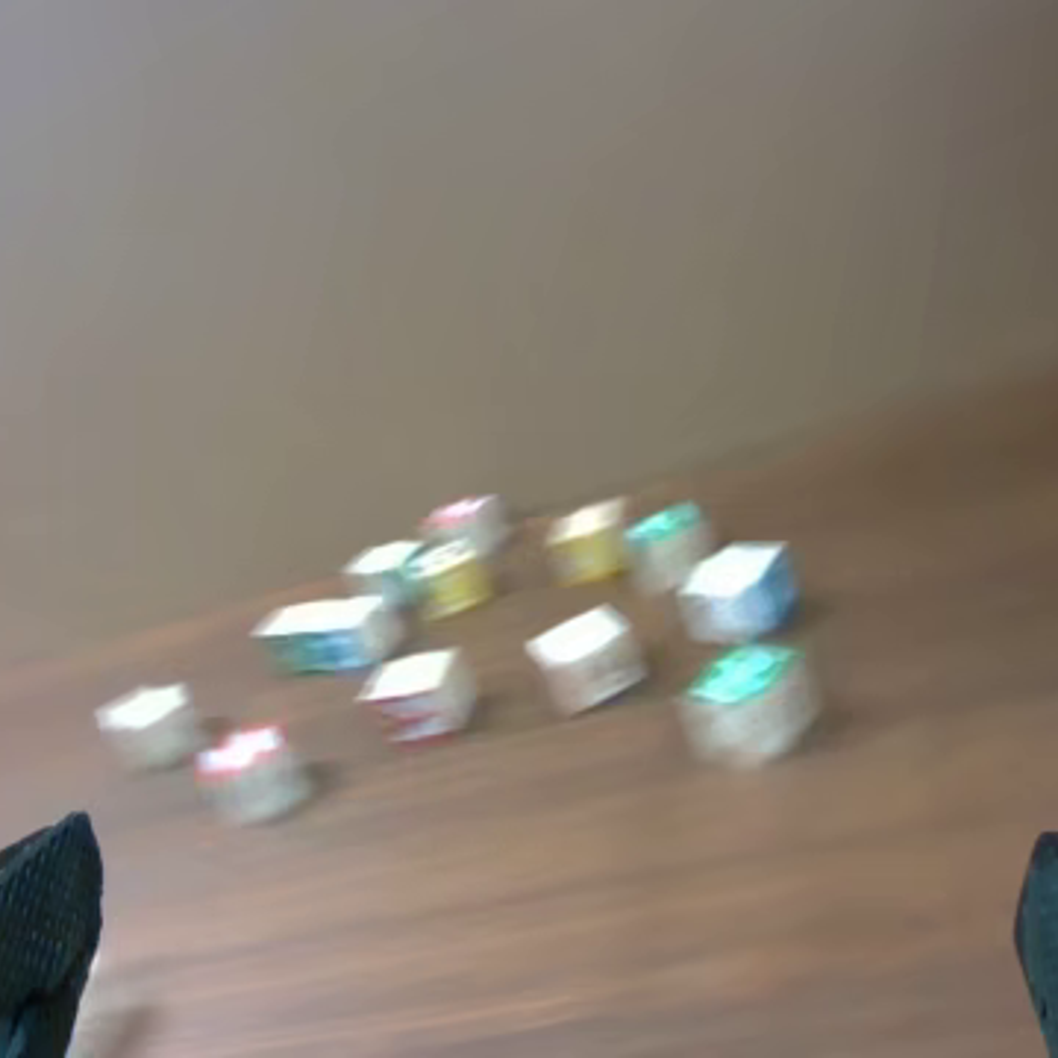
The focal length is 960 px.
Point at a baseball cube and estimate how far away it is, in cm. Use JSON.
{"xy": [586, 656], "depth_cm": 42.5}
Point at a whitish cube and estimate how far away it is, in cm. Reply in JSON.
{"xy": [750, 703], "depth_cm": 35.8}
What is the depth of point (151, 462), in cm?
64.8
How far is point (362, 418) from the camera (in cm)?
62.6
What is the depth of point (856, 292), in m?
0.572
